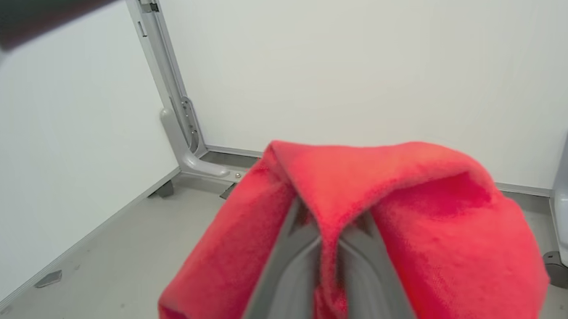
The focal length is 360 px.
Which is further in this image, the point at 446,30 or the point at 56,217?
the point at 56,217

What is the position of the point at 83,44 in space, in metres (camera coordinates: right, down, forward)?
(-0.409, -0.236, 0.755)

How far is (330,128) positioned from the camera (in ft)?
2.90

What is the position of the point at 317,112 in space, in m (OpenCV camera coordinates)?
(0.083, -0.117, 0.878)

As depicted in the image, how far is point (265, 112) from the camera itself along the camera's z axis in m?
0.95

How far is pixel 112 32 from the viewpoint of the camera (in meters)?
0.80

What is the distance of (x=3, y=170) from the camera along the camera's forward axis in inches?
26.59

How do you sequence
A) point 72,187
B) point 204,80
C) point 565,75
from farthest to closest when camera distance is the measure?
point 204,80 → point 72,187 → point 565,75

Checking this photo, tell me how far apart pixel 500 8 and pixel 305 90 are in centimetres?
44.1

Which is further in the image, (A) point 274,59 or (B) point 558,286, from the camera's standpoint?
(A) point 274,59

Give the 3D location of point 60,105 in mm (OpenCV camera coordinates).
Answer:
(-442, -108, 739)

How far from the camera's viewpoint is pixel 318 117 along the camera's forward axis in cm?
88.3

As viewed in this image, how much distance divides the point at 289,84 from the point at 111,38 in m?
0.41

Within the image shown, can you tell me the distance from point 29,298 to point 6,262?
6.88 inches

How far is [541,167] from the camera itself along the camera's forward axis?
2.249 ft

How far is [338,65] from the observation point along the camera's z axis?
788 mm

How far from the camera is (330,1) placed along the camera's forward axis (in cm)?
72.3

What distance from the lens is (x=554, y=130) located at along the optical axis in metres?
0.64

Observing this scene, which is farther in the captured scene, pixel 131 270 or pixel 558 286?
pixel 131 270

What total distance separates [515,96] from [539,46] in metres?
0.10

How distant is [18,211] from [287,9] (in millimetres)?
666

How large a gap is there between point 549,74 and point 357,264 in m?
0.72

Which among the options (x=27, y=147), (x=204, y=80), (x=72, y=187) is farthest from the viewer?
(x=204, y=80)
